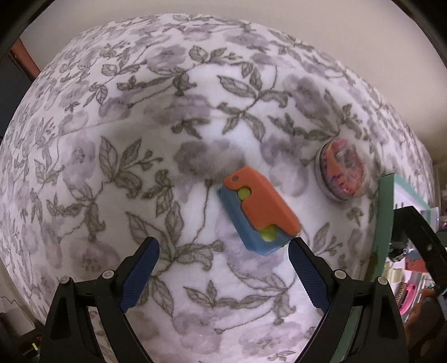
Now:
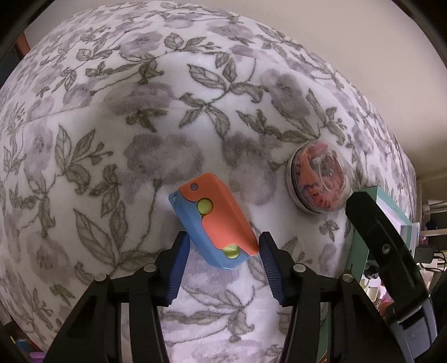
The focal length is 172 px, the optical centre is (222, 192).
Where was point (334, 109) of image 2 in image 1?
[350, 105]
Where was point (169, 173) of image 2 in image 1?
[218, 174]
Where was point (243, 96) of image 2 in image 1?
[271, 102]
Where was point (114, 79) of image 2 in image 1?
[150, 92]
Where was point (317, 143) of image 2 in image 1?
[338, 139]
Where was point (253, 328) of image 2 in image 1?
[295, 310]
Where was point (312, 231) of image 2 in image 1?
[341, 218]
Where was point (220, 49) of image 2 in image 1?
[242, 58]
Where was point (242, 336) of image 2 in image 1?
[285, 319]
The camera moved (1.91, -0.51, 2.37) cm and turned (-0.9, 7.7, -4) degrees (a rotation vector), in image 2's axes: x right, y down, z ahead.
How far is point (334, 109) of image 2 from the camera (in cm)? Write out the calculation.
Same point in image 1: (350, 105)
Lens distortion: too large to triangulate
Depth ≈ 19.1 cm
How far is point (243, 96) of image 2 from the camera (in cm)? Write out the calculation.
Same point in image 1: (271, 102)
Lens distortion: too large to triangulate
Depth ≈ 15.8 cm
